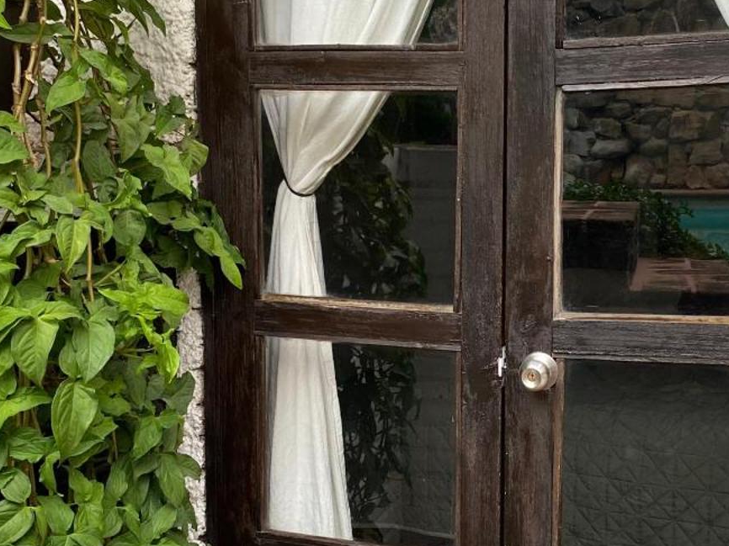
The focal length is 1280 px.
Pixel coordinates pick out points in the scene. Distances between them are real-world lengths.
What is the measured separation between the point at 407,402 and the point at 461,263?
1.12 feet

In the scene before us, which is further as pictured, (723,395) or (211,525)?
(211,525)

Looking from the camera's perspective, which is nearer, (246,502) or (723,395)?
(723,395)

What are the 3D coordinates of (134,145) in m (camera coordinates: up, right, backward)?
(0.25, -0.45, -2.57)

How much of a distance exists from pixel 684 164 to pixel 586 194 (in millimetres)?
208

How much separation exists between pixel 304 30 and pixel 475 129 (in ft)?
1.54

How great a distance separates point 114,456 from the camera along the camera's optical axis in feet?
8.41

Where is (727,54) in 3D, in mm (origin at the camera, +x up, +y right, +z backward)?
(418, 694, -2415)

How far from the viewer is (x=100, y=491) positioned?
8.18 ft

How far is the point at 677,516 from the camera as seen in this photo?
8.35 feet

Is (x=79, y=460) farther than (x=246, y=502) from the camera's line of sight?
No

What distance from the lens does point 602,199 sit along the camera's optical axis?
255 cm

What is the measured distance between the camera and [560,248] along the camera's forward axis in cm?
259

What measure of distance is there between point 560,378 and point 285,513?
0.75 metres

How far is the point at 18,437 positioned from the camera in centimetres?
241

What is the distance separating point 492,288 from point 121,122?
81cm

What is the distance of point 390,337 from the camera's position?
8.98 feet

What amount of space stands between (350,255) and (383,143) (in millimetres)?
254

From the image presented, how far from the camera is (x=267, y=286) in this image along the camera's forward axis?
2.89 metres

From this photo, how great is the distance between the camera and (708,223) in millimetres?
2469

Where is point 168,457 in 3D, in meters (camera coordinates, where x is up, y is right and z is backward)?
(-0.37, -0.39, -2.61)
